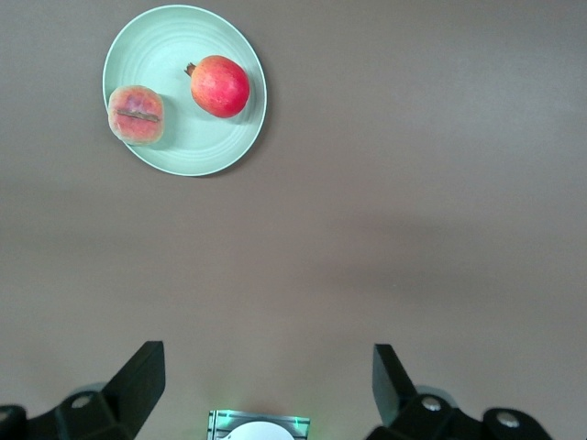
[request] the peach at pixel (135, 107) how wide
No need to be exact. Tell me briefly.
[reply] About 0.07 m.
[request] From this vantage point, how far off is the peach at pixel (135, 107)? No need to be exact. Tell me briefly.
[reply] Estimated at 0.46 m.
